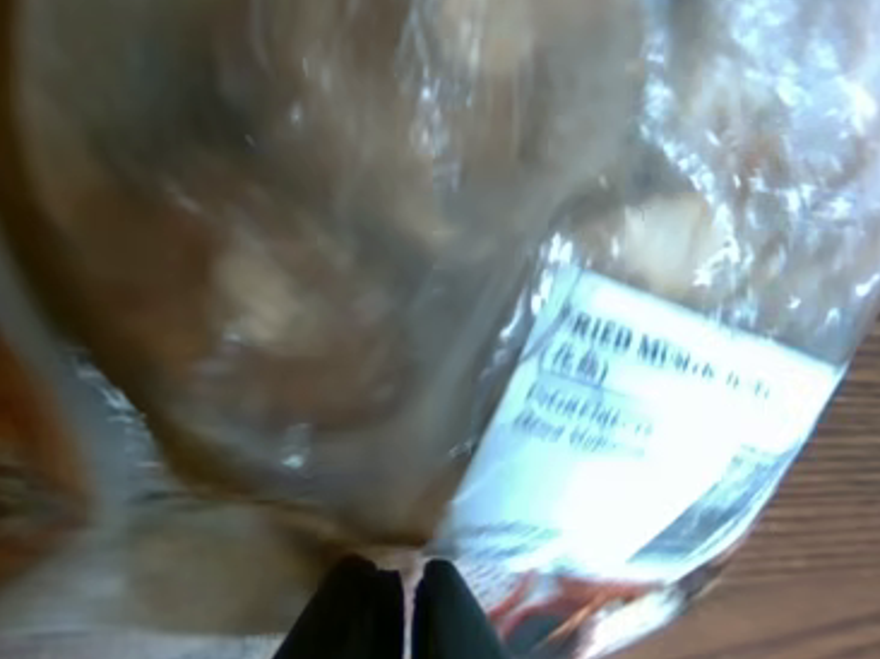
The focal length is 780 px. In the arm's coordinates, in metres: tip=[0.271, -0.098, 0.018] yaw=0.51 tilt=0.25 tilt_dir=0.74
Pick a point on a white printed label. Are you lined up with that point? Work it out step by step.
White printed label: pixel (647, 390)
Going straight down, the gripper lands at: (357, 501)
Error right in the picture ≈ 0.046 m
Error up in the picture ≈ 0.012 m
Picture right, in the arm's axes = (cos(yaw), sin(yaw)) = (cos(0.51), sin(0.51)) = (0.873, 0.488)
Picture up, in the arm's axes = (-sin(yaw), cos(yaw)) = (-0.488, 0.873)
Move = error right × picture right + error up × picture up = 0.046 × (0.873, 0.488) + 0.012 × (-0.488, 0.873) = (0.034, 0.033) m
Target = tip + move = (0.271, -0.098) + (0.034, 0.033) = (0.305, -0.065) m
Length of the move = √(0.034² + 0.033²) = 0.047 m
Lined up (within 0.02 m)? 0.047 ≥ 0.02, so no
